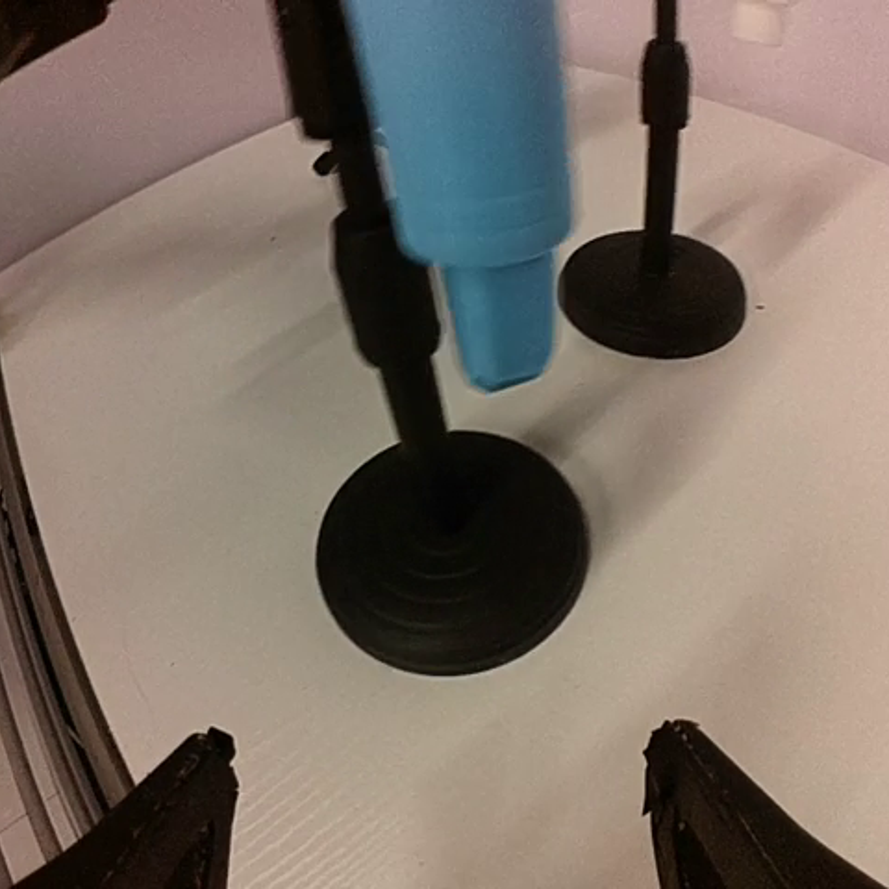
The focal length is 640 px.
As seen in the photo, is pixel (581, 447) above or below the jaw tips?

above

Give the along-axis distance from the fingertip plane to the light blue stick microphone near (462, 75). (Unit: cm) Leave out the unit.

3.6

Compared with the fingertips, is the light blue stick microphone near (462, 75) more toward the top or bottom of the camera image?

top

